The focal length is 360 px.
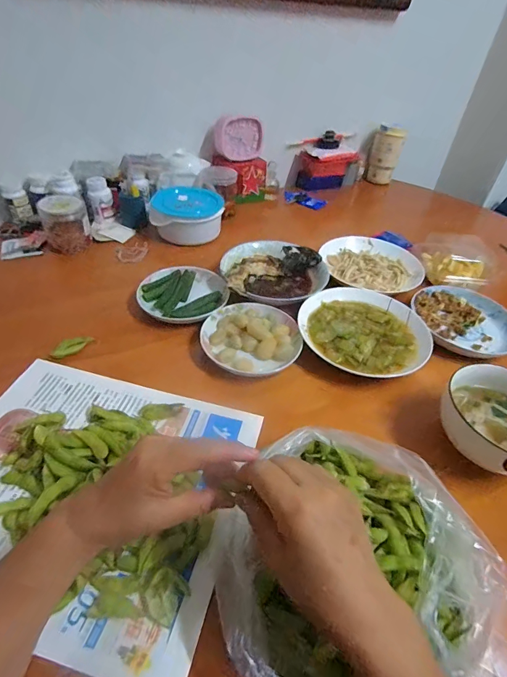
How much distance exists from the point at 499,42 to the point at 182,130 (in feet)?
3.43

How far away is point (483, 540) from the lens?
319 mm

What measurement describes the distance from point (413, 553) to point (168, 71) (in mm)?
1101

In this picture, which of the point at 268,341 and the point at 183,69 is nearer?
the point at 268,341

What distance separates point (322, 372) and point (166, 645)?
35.8cm

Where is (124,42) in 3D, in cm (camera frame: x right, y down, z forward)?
(-28.7, -65.9, 80.4)

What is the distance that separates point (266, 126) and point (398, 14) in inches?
17.27

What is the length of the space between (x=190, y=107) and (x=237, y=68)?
15.7 cm

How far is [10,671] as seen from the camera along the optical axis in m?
0.27

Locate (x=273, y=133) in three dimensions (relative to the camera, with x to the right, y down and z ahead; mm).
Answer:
(62, -635, 1121)

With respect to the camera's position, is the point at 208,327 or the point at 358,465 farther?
the point at 208,327

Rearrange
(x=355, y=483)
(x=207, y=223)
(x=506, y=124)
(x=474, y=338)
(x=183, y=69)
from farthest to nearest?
(x=506, y=124), (x=183, y=69), (x=207, y=223), (x=474, y=338), (x=355, y=483)

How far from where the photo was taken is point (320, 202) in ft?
3.34

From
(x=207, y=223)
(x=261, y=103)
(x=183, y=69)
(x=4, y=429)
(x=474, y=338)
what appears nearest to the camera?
(x=4, y=429)

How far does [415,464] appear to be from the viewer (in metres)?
0.37

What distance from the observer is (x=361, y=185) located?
46.59 inches

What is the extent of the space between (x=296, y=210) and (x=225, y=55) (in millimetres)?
428

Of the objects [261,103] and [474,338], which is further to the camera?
[261,103]

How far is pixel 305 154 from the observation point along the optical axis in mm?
1054

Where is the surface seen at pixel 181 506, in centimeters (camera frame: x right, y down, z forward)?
(-5.7, 13.3, 28.6)

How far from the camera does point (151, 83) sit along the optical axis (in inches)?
35.57

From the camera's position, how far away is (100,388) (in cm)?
49.3

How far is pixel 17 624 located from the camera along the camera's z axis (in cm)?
26.5
